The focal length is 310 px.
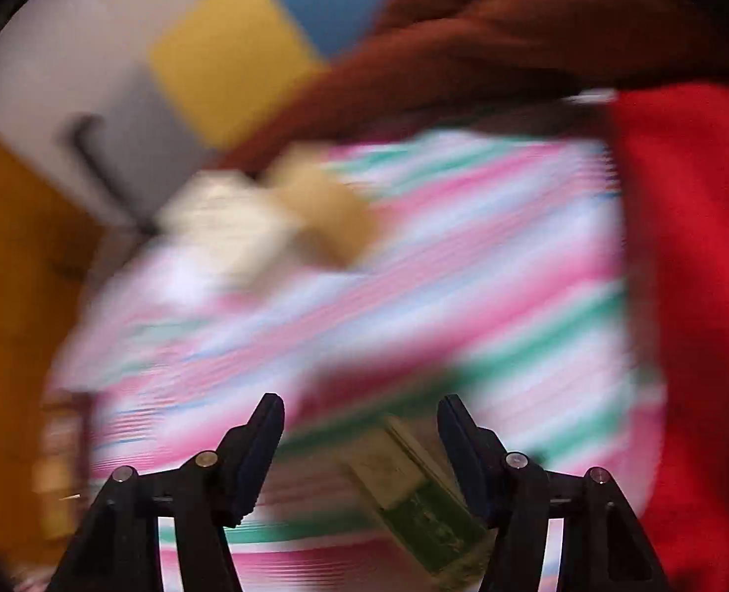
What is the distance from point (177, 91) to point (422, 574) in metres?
0.98

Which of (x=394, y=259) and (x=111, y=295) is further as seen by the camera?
(x=111, y=295)

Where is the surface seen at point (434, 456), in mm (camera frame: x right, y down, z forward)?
(30, 67, 112)

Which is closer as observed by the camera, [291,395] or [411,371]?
[411,371]

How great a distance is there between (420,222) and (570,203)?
0.09 metres

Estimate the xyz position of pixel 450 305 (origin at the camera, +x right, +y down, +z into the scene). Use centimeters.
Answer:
(4.2, 0.4, 14.4)

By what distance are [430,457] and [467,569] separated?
2.19 inches

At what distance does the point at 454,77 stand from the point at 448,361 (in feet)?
0.53

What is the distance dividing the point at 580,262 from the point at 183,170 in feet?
3.20

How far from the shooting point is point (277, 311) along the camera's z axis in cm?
19.0

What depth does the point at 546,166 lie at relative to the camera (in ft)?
0.51

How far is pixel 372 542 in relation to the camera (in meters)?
0.10

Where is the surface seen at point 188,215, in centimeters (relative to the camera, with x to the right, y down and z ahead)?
(-11.6, -5.6, 17.4)

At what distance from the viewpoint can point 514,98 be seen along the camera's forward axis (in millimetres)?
174

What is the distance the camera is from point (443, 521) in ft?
0.32

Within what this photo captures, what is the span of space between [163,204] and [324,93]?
932 mm

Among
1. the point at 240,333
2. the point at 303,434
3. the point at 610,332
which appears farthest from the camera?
the point at 240,333

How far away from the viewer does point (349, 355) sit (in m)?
0.15

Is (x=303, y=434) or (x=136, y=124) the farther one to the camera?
(x=136, y=124)

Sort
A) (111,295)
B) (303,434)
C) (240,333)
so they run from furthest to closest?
1. (111,295)
2. (240,333)
3. (303,434)

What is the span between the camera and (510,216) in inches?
5.98

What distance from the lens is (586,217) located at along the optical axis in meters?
0.12

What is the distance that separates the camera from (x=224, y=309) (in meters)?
0.21
